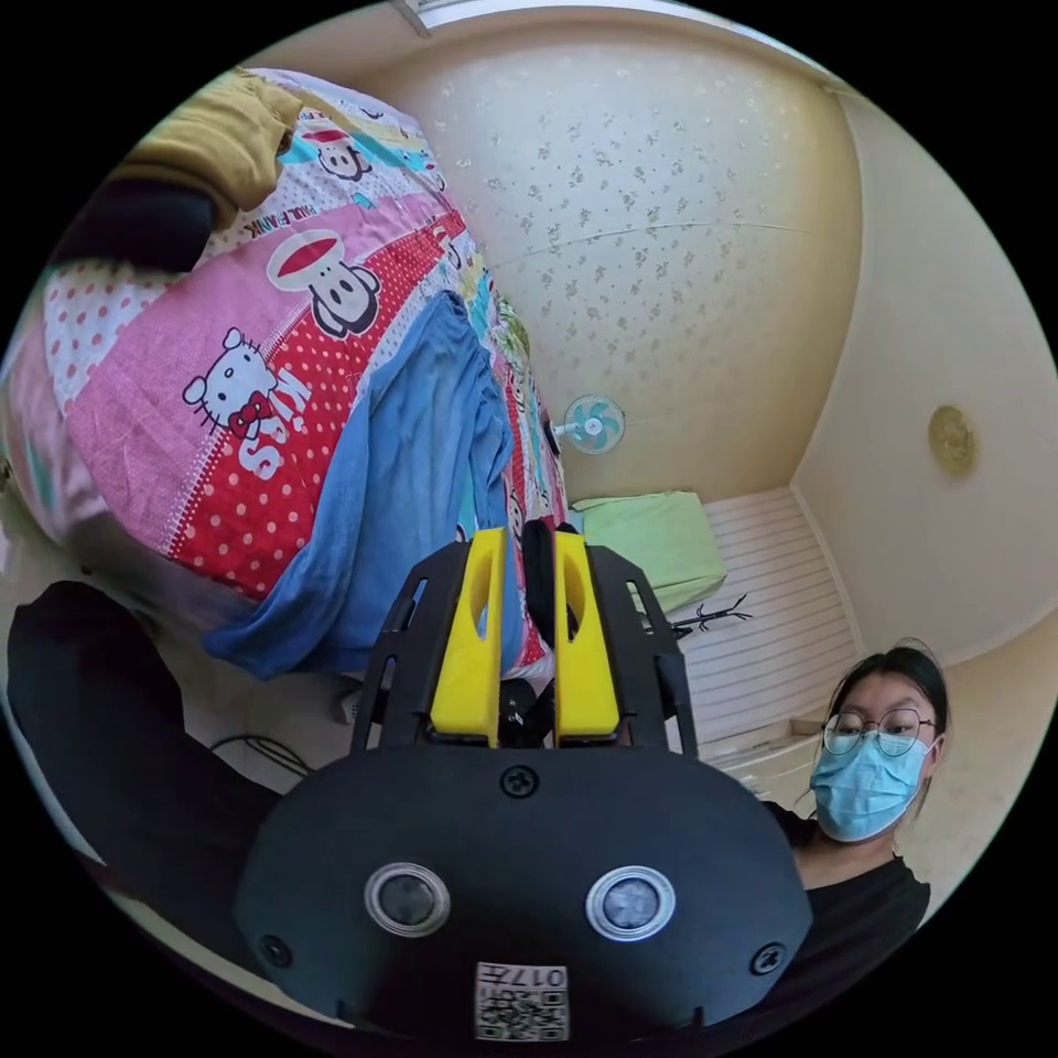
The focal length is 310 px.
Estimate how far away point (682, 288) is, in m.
1.25
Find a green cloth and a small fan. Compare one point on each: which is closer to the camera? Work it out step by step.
Green cloth: at (667, 535), depth ≈ 241.2 cm
Small fan: at (593, 424), depth ≈ 172.3 cm
Depths: 172.3 < 241.2
Answer: small fan
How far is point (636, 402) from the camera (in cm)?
188.1
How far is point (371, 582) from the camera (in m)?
0.30
